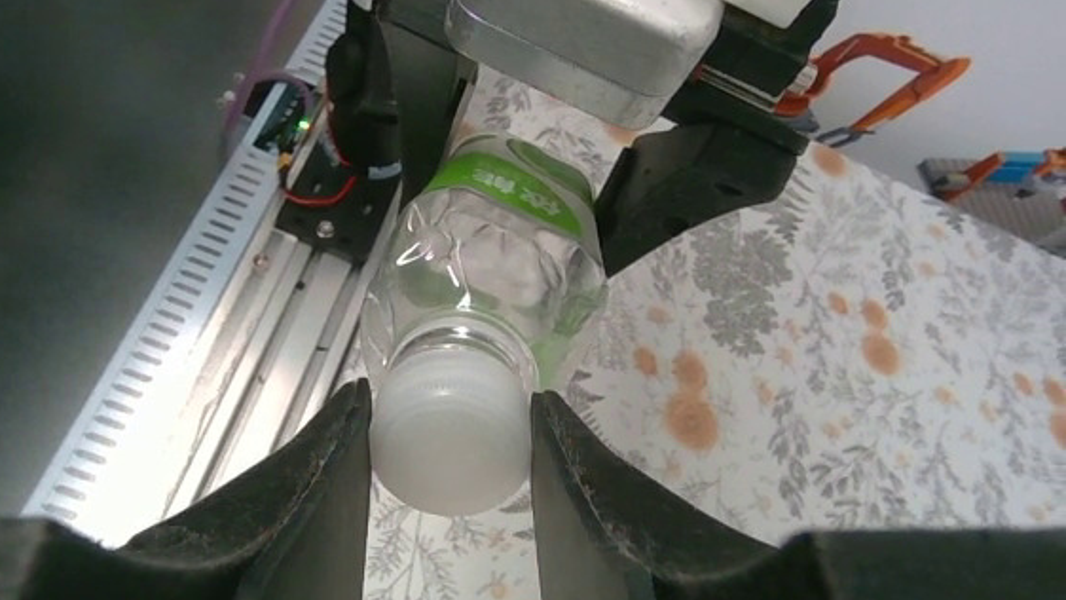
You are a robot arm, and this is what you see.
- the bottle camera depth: 17.4 cm
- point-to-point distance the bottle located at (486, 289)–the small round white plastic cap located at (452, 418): 4.4 cm
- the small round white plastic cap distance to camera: 13.8 cm
